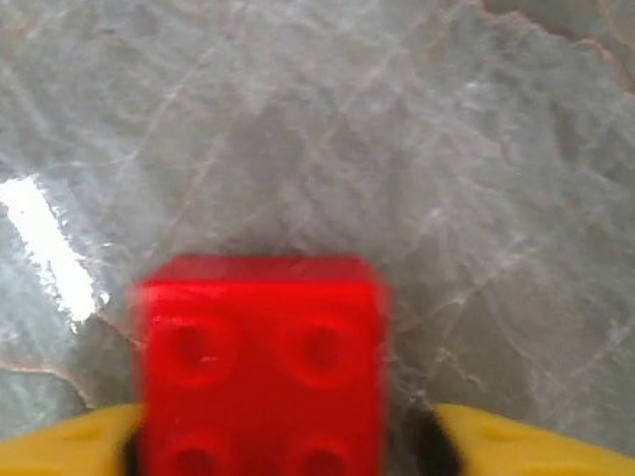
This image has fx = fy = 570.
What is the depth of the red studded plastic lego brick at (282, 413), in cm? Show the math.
Actual size ≈ 3.0 cm
Edge pixels: (146, 413), (382, 413)
Size in the image = 382 - 146 = 236 px
Distance = focal length × actual size / size in the image = 570 × 3.0 / 236 = 7.2 cm
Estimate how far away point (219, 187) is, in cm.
9.0
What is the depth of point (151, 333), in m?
0.071
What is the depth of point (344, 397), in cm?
7.1
